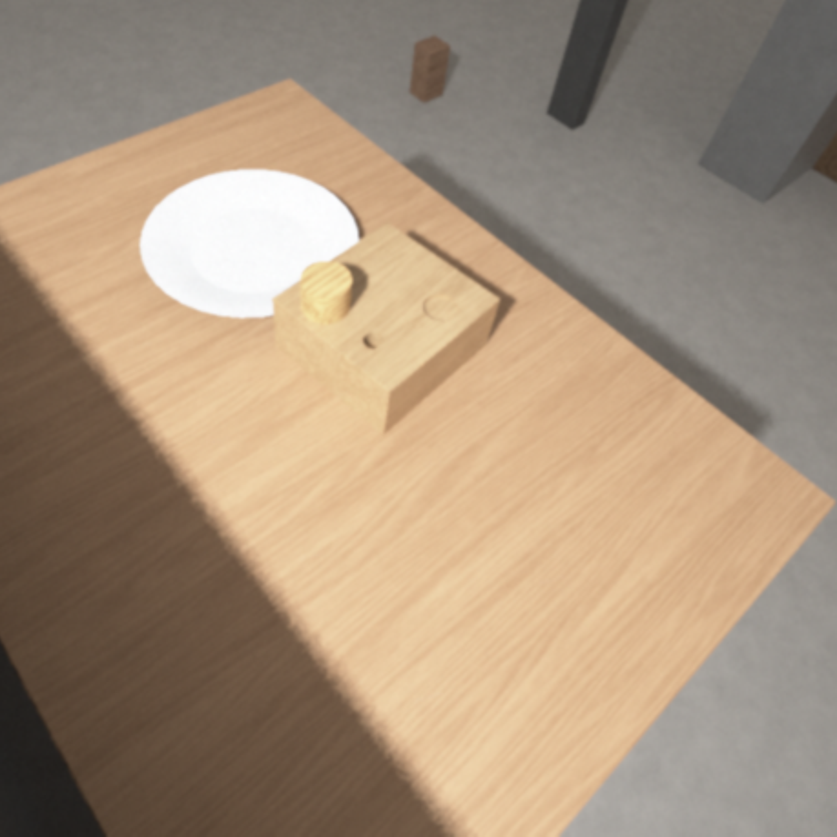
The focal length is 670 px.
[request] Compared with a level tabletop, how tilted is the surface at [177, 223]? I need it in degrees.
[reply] 20
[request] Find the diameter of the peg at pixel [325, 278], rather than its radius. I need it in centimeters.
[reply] 5.2
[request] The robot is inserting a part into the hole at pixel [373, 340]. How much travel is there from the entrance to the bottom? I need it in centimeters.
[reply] 1.6
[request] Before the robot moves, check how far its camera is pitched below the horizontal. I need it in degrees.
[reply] 56
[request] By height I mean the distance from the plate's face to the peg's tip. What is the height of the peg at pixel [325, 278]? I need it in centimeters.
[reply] 3.9
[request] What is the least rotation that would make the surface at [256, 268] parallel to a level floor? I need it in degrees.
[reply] 0
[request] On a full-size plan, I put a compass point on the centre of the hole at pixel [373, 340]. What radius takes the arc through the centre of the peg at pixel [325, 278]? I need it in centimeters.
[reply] 6.7
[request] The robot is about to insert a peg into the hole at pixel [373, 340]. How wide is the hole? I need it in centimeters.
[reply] 2.2
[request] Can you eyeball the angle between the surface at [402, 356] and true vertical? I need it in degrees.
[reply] 90
